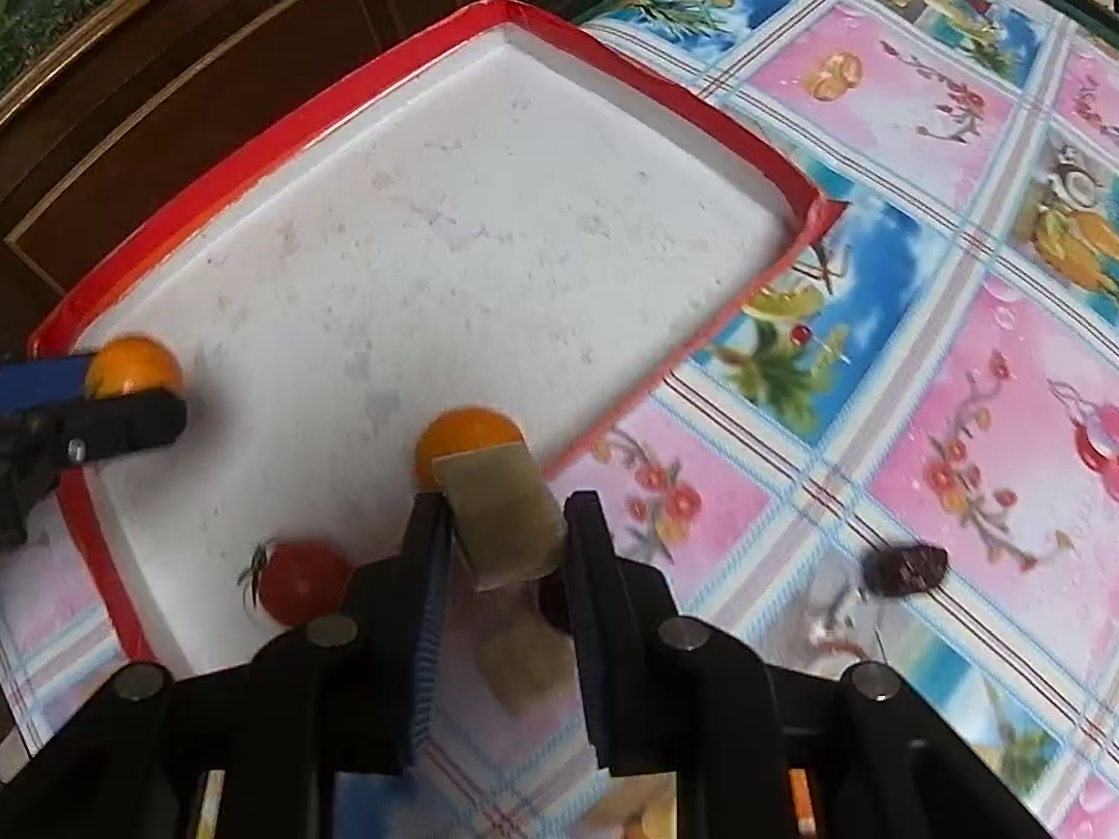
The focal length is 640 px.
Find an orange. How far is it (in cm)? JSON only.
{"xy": [459, 430], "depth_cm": 18.5}
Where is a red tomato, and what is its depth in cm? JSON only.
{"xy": [298, 579], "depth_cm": 17.3}
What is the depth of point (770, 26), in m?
0.299
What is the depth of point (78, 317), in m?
0.250
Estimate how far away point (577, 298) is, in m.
0.233
